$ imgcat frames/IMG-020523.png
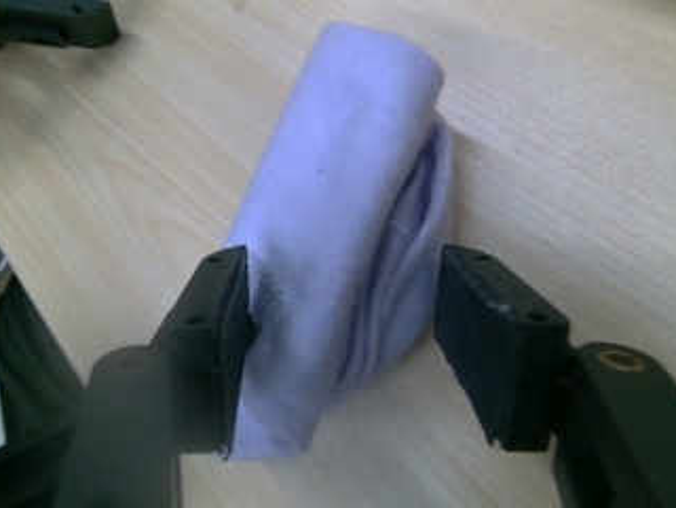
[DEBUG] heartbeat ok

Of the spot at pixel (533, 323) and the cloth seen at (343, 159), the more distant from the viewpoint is the cloth seen at (343, 159).
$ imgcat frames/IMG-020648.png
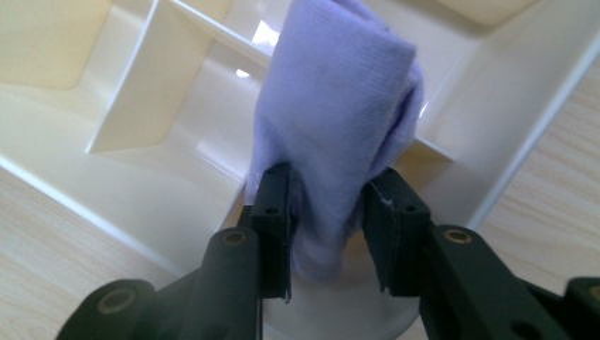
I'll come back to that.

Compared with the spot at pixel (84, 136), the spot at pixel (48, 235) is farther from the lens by 5.4 centimetres.
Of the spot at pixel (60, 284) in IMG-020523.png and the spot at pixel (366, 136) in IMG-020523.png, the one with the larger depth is the spot at pixel (60, 284) in IMG-020523.png.
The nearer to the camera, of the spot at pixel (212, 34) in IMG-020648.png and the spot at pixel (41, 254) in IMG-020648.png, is the spot at pixel (212, 34) in IMG-020648.png.
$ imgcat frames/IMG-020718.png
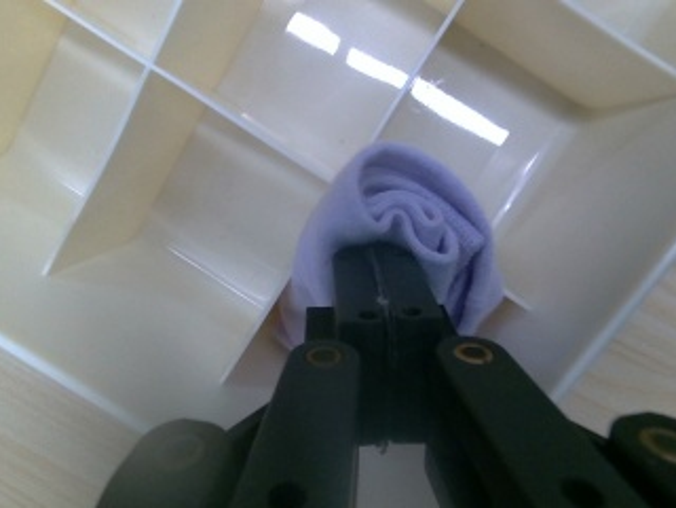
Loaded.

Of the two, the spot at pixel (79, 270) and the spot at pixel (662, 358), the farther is the spot at pixel (662, 358).
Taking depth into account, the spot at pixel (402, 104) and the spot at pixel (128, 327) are 10.9 centimetres apart.
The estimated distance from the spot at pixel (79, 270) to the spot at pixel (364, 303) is 9.6 centimetres.
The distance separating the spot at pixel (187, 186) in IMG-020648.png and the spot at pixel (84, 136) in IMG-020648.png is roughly 4.5 centimetres.
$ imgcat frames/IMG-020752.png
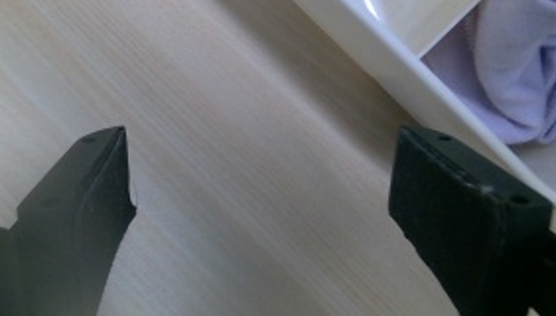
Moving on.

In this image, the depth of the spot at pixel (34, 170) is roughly 18.5 centimetres.
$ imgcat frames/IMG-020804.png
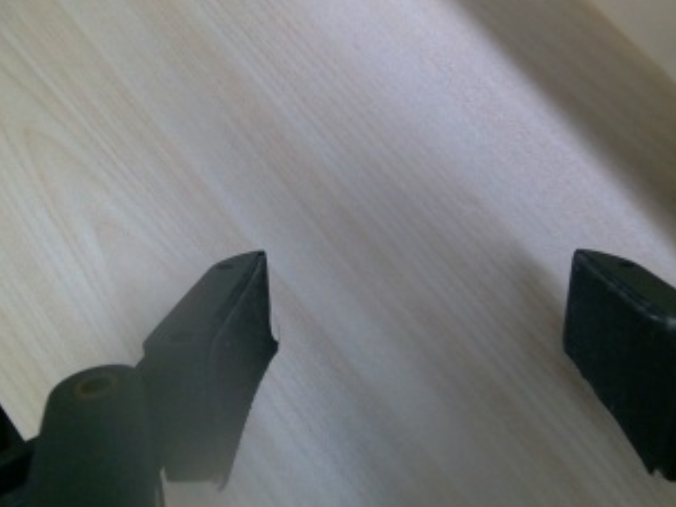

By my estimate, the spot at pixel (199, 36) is 15.4 centimetres from the camera.
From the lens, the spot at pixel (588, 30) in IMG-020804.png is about 12.0 centimetres away.
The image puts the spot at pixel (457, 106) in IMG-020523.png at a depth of 12.0 centimetres.
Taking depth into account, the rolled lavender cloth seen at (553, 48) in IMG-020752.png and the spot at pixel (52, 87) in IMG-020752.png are 19.0 centimetres apart.
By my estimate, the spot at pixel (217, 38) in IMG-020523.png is 16.0 centimetres from the camera.
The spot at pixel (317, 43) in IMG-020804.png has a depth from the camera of 14.3 centimetres.
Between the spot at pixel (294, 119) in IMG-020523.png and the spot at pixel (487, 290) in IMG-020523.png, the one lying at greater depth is the spot at pixel (294, 119) in IMG-020523.png.
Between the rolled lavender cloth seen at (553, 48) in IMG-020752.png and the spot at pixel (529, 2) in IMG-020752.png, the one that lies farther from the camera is the rolled lavender cloth seen at (553, 48) in IMG-020752.png.
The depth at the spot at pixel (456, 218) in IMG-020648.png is 6.6 centimetres.
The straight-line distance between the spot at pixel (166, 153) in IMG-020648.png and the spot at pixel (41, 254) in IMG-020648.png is 10.9 centimetres.
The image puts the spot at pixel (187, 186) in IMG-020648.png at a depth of 13.1 centimetres.
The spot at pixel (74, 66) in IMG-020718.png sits 15.8 centimetres from the camera.
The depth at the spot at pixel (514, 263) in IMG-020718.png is 14.2 centimetres.
